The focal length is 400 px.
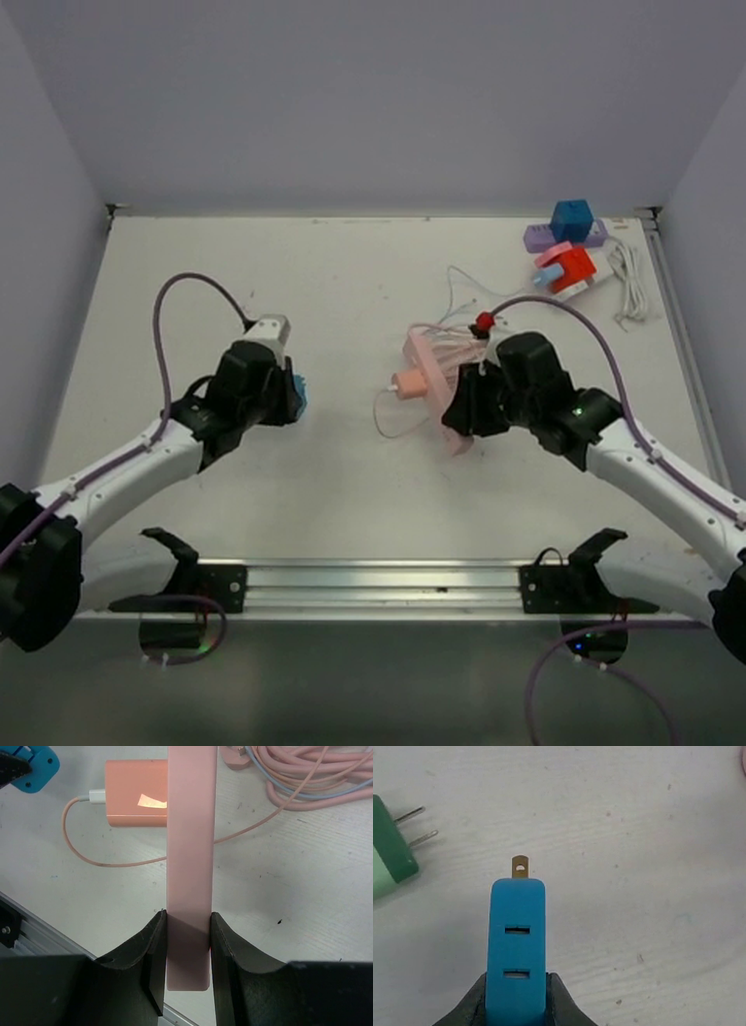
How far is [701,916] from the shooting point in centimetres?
25.4

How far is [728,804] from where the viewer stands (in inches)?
10.38

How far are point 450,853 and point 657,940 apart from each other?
5.17 inches

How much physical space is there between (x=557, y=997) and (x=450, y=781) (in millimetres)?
145

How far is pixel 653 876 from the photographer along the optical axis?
0.805 feet

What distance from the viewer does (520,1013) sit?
108 millimetres

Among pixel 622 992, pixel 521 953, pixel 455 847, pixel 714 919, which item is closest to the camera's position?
pixel 521 953

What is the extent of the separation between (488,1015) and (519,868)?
2.21 inches

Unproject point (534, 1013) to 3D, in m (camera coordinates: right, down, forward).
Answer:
(-0.007, 0.035, 0.108)

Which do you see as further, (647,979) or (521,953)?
(647,979)

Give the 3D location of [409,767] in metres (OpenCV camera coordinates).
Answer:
(-0.078, -0.061, 0.208)

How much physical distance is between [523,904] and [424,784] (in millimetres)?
124

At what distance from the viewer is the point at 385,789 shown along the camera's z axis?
20.4cm

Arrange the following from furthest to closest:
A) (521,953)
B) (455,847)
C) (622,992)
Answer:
(622,992) → (455,847) → (521,953)

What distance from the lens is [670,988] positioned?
24.5cm

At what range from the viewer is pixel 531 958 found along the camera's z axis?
113 mm

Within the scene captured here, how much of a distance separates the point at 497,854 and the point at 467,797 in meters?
0.034

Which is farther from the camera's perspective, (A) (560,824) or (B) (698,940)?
(B) (698,940)

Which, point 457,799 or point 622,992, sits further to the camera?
point 622,992

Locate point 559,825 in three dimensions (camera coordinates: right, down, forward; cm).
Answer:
(0.0, -3.4, 23.0)

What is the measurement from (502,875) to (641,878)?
0.274 feet

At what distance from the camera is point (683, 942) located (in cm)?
24.9

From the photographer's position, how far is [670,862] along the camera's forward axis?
249 millimetres
